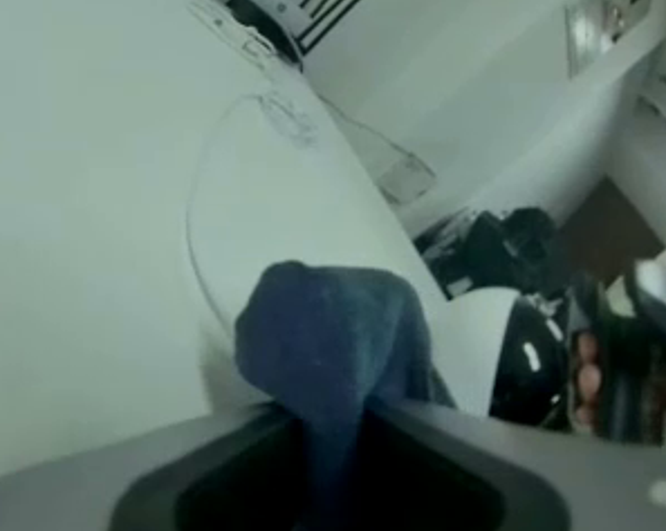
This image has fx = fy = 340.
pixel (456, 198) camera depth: 179 cm
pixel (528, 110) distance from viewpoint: 131 cm
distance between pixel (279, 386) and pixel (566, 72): 170 cm
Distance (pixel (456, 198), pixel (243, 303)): 181 cm
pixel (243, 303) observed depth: 17 cm
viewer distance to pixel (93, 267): 12 cm
